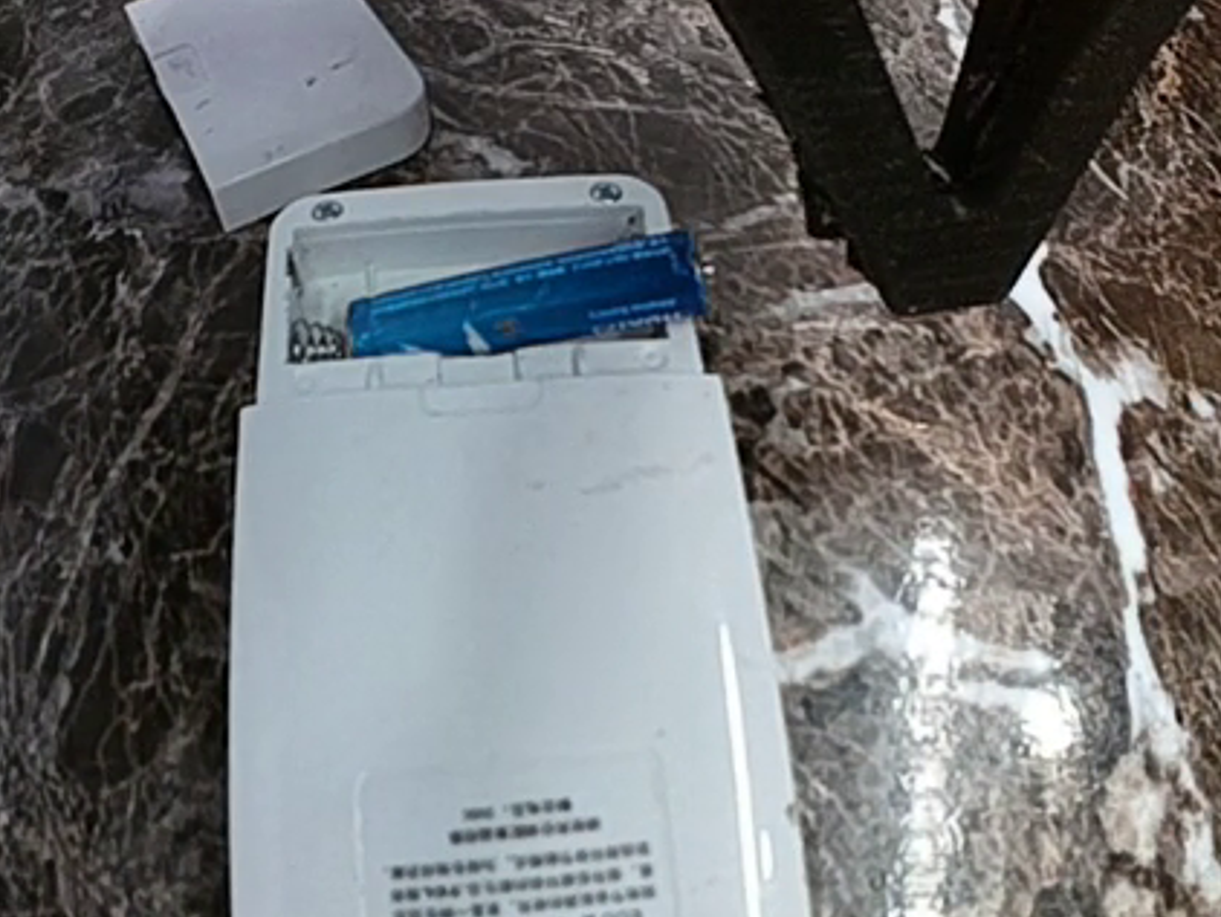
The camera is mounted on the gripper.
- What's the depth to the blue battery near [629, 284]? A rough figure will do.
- 11 centimetres
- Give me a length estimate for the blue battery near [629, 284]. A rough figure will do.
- 4 centimetres
